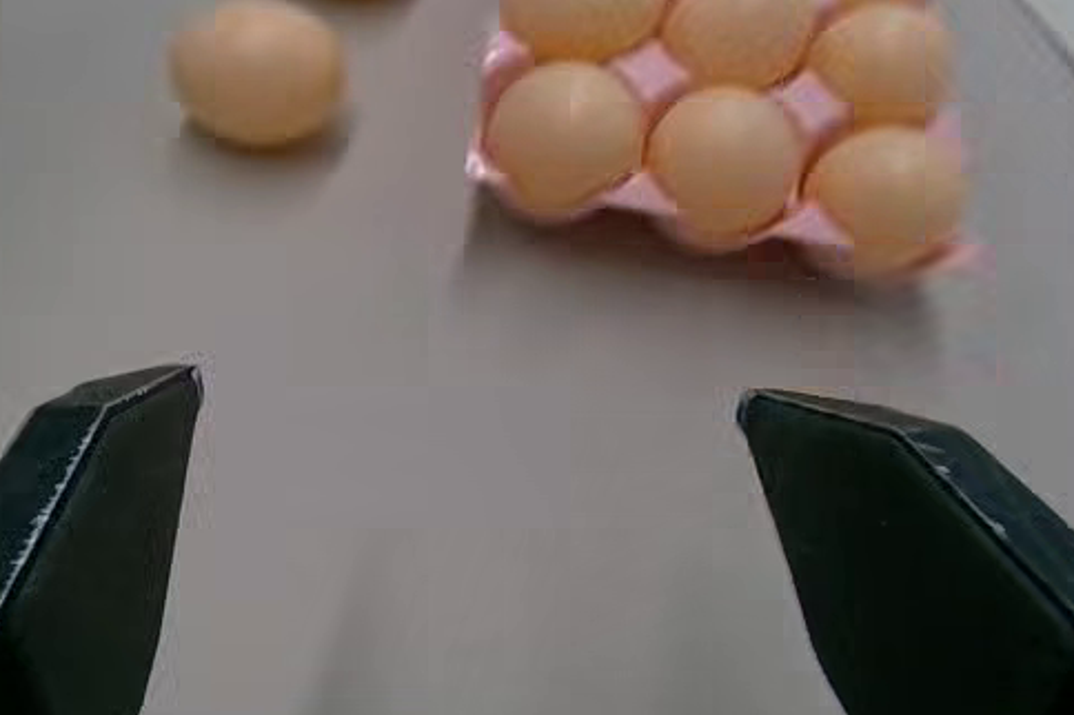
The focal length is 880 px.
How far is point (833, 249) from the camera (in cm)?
22.6
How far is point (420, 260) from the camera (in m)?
0.239
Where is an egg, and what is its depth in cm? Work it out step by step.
Position in the image: (258, 67)
Edge pixels: (171, 73), (345, 73)
Size in the image = 345 - 171 = 174 px
True size ≈ 4.7 cm
Distance from the camera = focal length × true size / size in the image = 880 × 4.7 / 174 = 23.8 cm
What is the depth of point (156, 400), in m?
0.084
